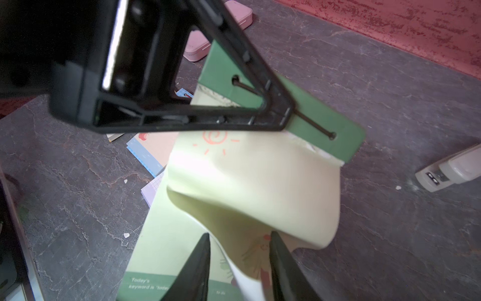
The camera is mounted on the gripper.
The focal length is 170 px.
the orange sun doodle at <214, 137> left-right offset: 0.012 metres left
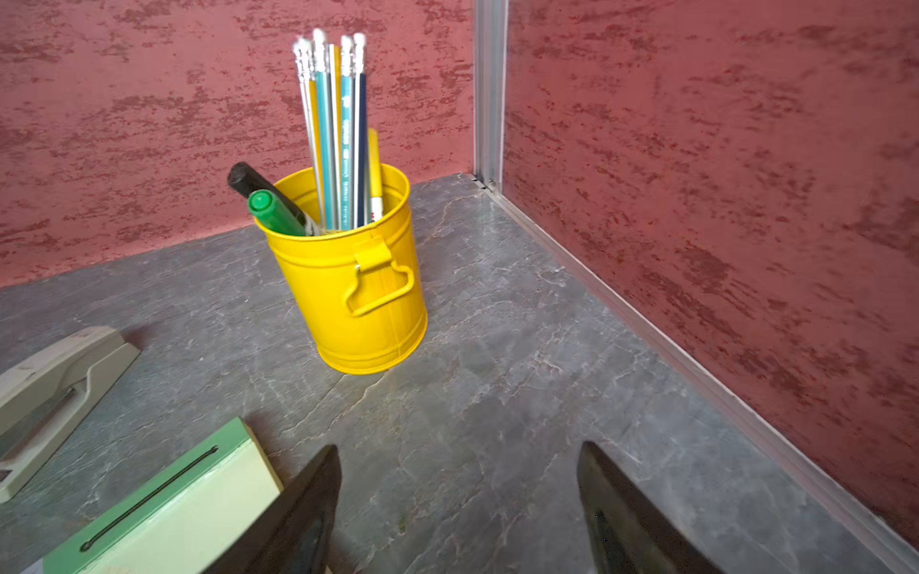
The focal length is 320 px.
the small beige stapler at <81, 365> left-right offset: 0.261 metres left
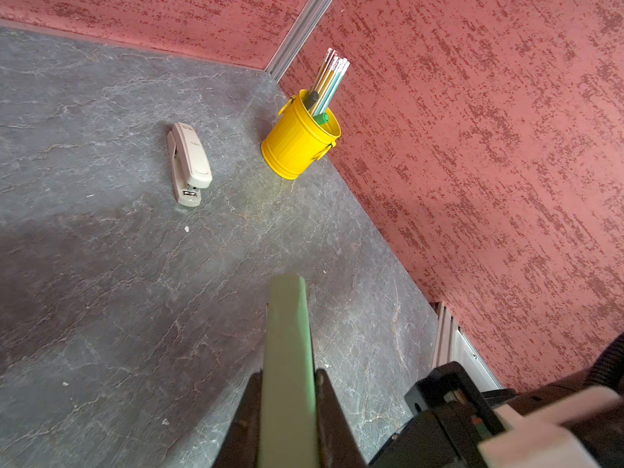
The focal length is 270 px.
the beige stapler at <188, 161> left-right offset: 0.115 metres left
